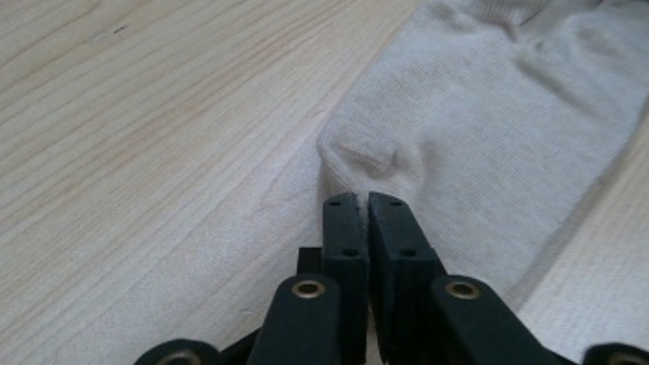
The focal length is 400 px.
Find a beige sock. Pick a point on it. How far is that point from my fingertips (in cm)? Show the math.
Where the fingertips would meet: pixel (356, 230), depth ≈ 11.4 cm
Beige sock: pixel (483, 125), depth ≈ 13.5 cm
Forward = object depth - fingertip depth = 13.5 - 11.4 = 2.1 cm
Right of the fingertips ≈ 4.5 cm
Down from the fingertips ≈ -3.4 cm
Straight-line distance = √(forward² + right² + down²) = √(2.1² + 4.5² + (-3.4)²) = 6.0 cm
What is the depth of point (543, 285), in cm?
11.2
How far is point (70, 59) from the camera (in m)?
0.163
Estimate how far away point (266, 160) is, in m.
0.141
